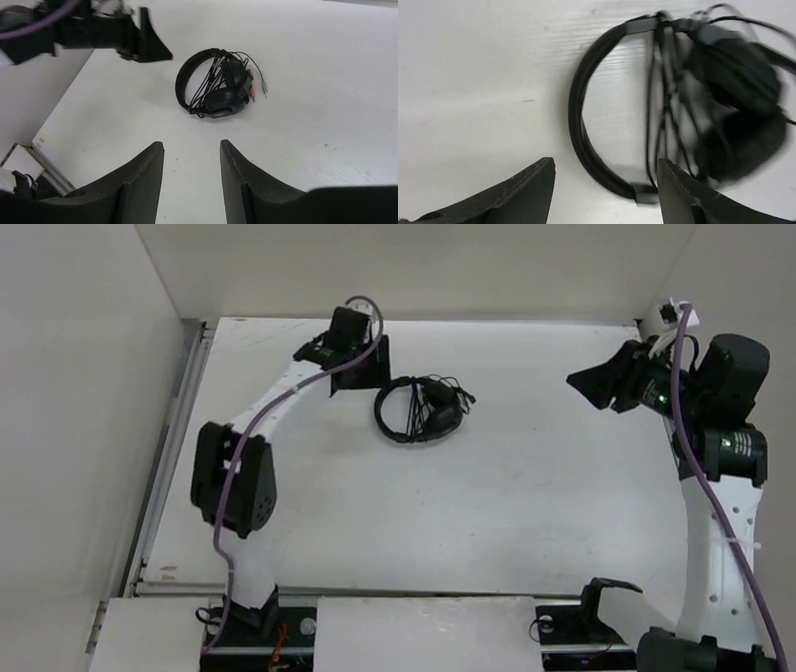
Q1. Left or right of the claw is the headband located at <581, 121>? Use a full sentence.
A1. The headband located at <581, 121> lies to the gripper's left.

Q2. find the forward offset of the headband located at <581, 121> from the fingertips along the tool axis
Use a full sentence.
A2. Looking down the gripper's axis, the fingertips are behind the headband located at <581, 121> by 0.080 m.

